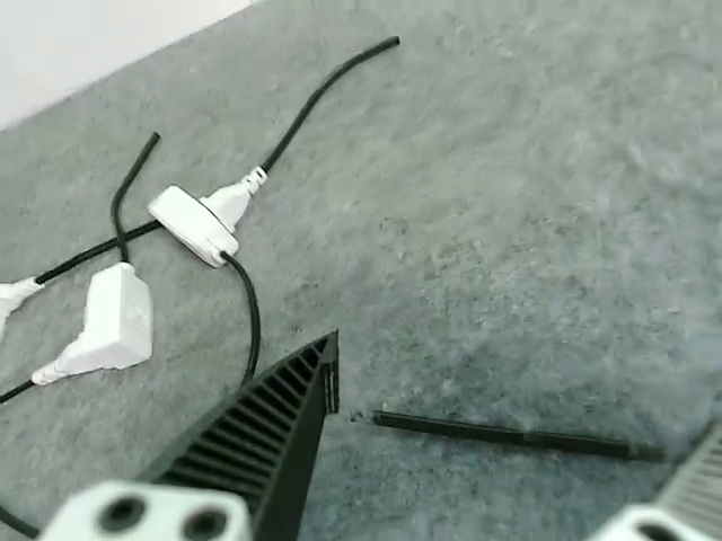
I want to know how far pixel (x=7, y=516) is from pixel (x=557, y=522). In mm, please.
About 249 millimetres apart.

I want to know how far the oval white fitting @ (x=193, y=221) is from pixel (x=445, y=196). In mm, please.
About 128 millimetres apart.

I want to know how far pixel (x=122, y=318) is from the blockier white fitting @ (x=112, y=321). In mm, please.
About 5 millimetres apart.

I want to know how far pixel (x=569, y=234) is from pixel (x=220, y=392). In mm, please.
About 168 millimetres apart.

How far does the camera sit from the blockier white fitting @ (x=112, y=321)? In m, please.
I'd estimate 0.25 metres.

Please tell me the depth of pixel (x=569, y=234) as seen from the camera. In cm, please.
21 centimetres, roughly.

